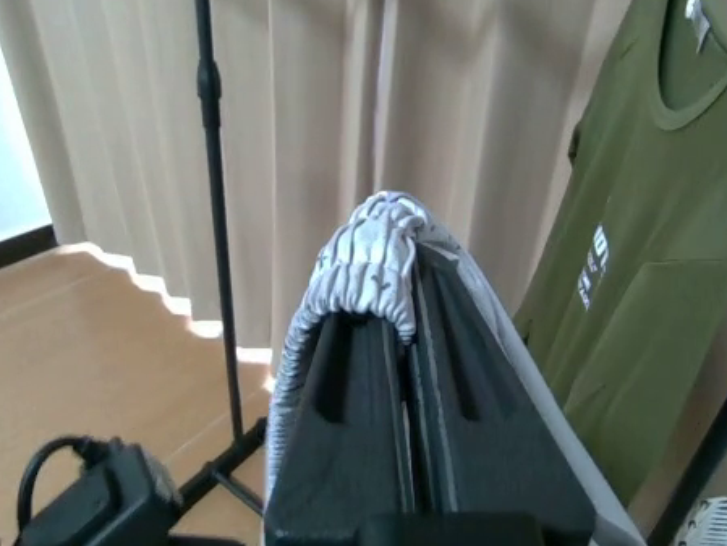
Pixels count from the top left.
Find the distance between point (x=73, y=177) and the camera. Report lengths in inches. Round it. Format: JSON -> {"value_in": 51}
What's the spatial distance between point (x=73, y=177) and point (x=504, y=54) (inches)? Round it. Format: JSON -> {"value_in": 43}
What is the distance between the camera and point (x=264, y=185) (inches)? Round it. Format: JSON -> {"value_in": 41}
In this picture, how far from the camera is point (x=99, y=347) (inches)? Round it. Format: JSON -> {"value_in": 54}
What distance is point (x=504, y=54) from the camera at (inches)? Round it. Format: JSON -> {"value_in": 27}
